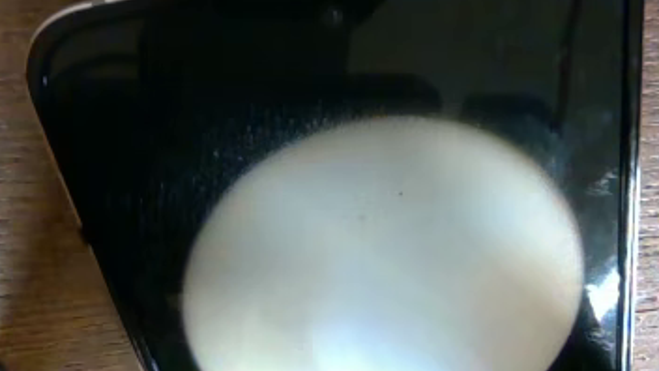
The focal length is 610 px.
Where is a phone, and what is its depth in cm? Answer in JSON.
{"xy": [459, 19], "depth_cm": 7.0}
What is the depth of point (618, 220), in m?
0.084
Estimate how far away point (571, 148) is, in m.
0.078
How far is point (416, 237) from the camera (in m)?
0.078
